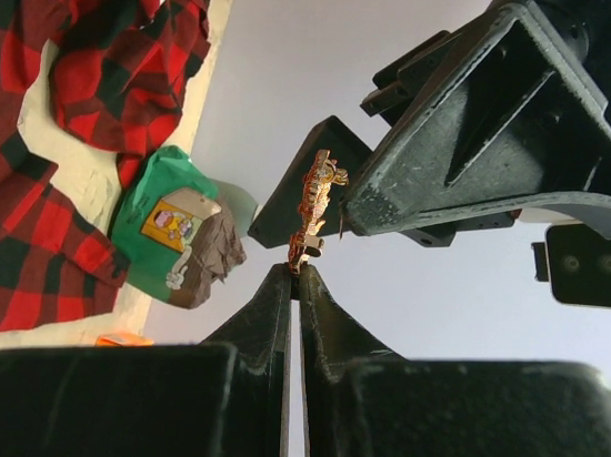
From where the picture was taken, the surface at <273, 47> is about 0.718 meters away.
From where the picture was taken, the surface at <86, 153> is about 0.408 meters away.
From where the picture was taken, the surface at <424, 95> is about 0.134 meters away.
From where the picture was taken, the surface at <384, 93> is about 0.206 meters away.
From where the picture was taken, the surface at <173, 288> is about 0.513 meters away.
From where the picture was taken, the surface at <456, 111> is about 0.137 meters away.
